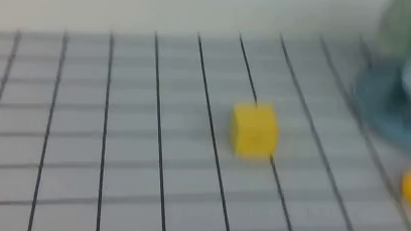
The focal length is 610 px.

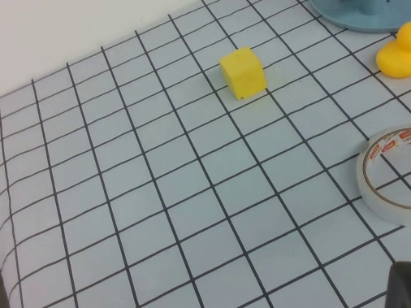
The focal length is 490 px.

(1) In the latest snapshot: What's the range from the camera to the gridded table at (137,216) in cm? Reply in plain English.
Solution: 45.1 cm, roughly.
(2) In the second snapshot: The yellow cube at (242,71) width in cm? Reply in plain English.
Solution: 4.0 cm or so.
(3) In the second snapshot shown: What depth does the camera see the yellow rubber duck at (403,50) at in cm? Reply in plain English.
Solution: 46.5 cm, roughly.
